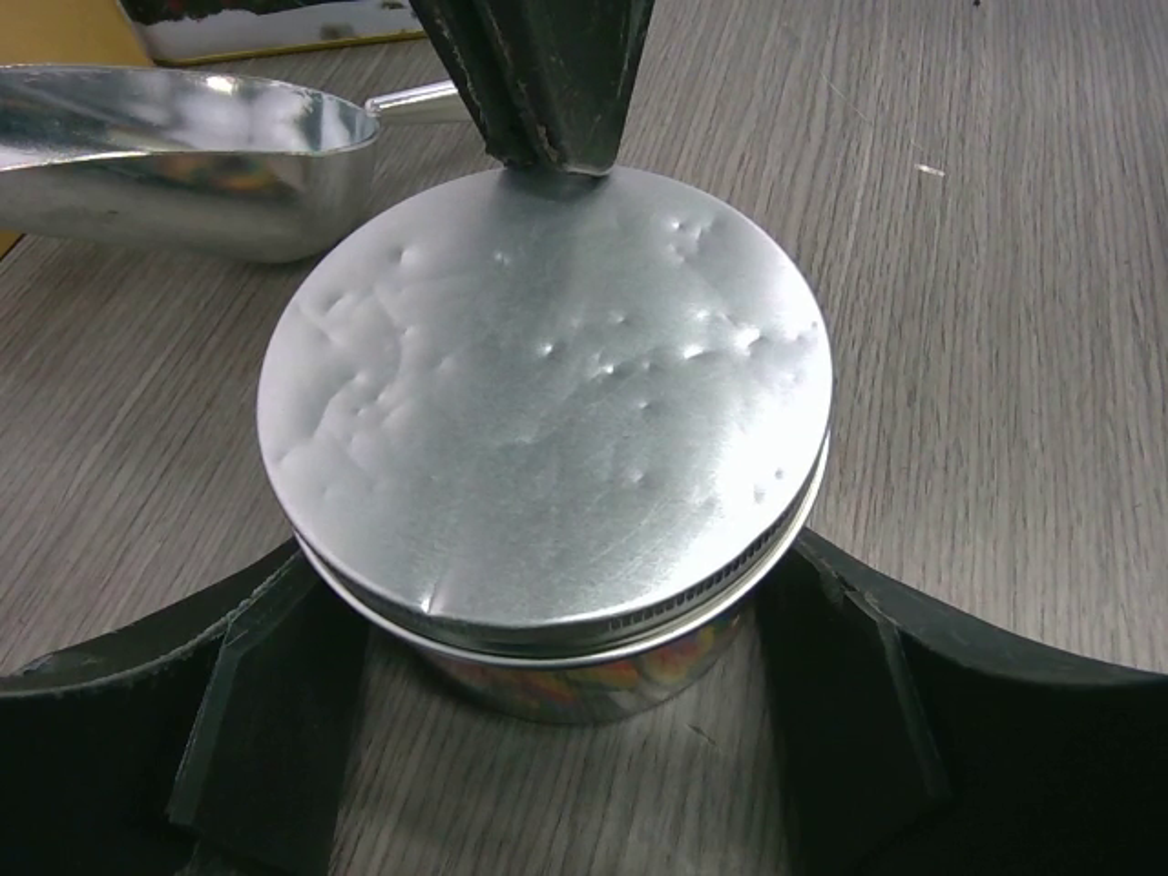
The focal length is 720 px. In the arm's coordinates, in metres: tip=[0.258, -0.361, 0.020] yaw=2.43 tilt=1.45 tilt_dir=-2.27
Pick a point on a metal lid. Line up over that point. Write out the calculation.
Metal lid: pixel (544, 391)
Spot straight below the gripper: (569, 529)
Offset right in the picture ≈ 0.002 m
Offset up in the picture ≈ -0.008 m, ignoring height (the point only appears above the landing spot because of the viewpoint)
Picture right, in the arm's axes = (cos(yaw), sin(yaw)) = (cos(2.43), sin(2.43)) = (-0.757, 0.653)
Picture up, in the arm's axes = (-sin(yaw), cos(yaw)) = (-0.653, -0.757)
Move = offset right · picture right + offset up · picture up = 0.002 · (-0.757, 0.653) + (-0.008) · (-0.653, -0.757) = (0.004, 0.007) m
Goal = tip + move = (0.258, -0.361) + (0.004, 0.007) = (0.262, -0.354) m
Length of the move = √(0.004² + 0.007²) = 0.008 m
Lined up to begin with (within 0.02 m)? 0.008 < 0.02, so yes
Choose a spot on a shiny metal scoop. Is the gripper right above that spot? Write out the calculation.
Shiny metal scoop: pixel (249, 168)
Spot straight below the gripper: (569, 529)
Offset right in the picture ≈ -0.068 m
Offset up in the picture ≈ 0.071 m
Picture right, in the arm's axes = (cos(yaw), sin(yaw)) = (cos(2.43), sin(2.43)) = (-0.757, 0.653)
Picture up, in the arm's axes = (-sin(yaw), cos(yaw)) = (-0.653, -0.757)
Move = offset right · picture right + offset up · picture up = -0.068 · (-0.757, 0.653) + 0.071 · (-0.653, -0.757) = (0.005, -0.098) m
Goal = tip + move = (0.258, -0.361) + (0.005, -0.098) = (0.263, -0.459) m
Length of the move = √(0.005² + (-0.098)²) = 0.098 m
Lined up (within 0.02 m)? 0.098 ≥ 0.02, so no
